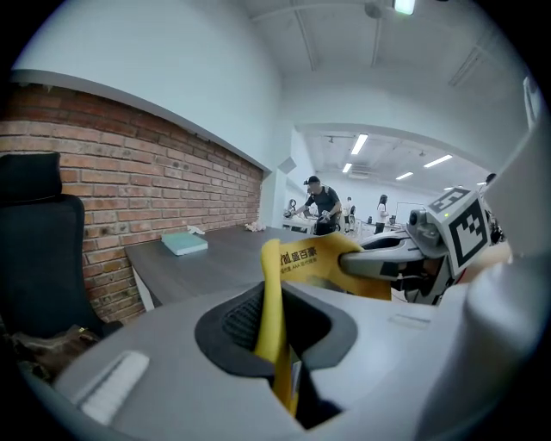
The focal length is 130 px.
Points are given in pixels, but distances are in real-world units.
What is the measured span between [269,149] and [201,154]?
0.939 meters

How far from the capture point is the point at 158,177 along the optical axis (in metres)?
0.563

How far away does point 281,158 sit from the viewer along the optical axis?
1599 mm

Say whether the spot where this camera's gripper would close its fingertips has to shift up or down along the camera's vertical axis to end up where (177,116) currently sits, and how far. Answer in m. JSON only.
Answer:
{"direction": "up", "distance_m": 0.579}

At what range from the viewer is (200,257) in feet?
1.715

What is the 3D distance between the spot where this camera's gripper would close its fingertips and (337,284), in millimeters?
103

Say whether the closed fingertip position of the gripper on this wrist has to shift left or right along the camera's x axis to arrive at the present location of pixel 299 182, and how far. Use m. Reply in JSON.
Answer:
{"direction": "right", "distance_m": 0.644}

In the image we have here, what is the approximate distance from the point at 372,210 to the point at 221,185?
21.364ft

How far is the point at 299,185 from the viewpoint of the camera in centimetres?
325.2

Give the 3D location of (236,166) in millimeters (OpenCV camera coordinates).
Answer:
(-358, -495, 1179)

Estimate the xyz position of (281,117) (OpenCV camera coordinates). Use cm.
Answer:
(10.6, -143.5, 158.6)

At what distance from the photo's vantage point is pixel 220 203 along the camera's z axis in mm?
1068

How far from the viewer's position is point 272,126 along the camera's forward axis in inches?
58.30

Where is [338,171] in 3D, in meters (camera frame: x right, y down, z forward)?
(3.096, -2.206, 5.631)

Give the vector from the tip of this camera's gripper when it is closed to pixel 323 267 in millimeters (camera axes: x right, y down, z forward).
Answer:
(57, 11, 49)

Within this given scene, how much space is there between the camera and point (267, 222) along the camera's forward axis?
1.733 meters

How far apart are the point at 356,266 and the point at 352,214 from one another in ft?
21.013

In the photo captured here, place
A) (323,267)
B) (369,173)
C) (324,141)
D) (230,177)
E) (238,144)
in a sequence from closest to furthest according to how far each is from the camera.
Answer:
(323,267)
(238,144)
(230,177)
(324,141)
(369,173)

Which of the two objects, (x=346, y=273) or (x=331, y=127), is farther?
(x=331, y=127)

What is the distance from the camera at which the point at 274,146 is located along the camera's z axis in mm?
1618

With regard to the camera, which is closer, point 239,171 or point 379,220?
point 239,171

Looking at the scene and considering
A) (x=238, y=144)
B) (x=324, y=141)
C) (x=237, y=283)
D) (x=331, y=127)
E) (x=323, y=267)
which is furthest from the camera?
(x=324, y=141)

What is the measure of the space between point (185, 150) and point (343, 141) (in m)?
4.415

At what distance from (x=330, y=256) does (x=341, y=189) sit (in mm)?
6476

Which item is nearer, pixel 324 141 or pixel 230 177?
pixel 230 177

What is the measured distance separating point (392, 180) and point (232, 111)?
723.1cm

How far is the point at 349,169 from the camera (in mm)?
5376
